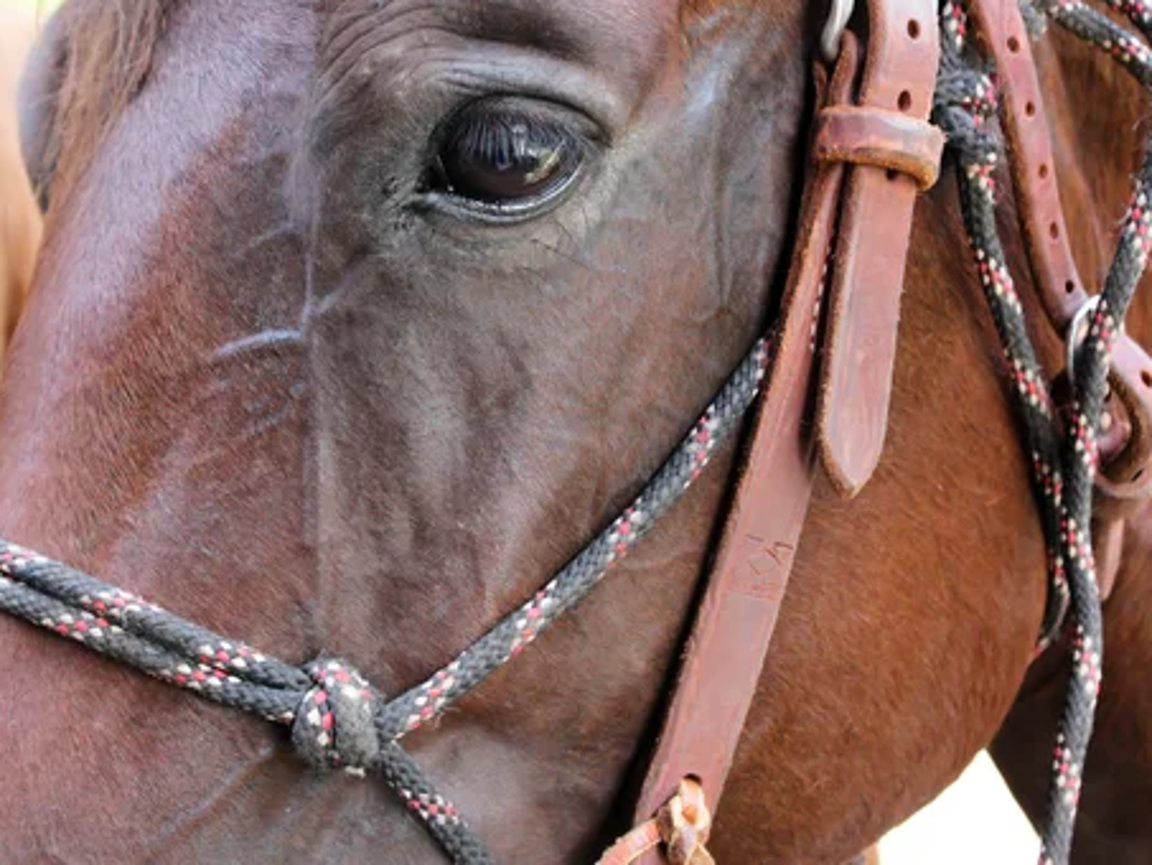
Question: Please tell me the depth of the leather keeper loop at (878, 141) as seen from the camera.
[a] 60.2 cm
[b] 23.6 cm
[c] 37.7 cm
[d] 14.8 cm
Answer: [a] 60.2 cm

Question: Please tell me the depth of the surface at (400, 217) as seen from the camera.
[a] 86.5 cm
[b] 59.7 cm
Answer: [b] 59.7 cm

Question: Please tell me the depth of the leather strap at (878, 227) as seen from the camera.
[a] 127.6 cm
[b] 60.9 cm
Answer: [b] 60.9 cm

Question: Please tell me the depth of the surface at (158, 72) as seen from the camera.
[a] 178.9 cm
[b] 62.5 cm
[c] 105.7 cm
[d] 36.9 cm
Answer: [b] 62.5 cm

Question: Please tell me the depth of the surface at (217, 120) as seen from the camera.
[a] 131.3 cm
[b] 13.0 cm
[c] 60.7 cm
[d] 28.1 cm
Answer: [c] 60.7 cm

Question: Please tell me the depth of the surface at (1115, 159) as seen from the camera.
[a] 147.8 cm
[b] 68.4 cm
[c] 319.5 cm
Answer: [b] 68.4 cm

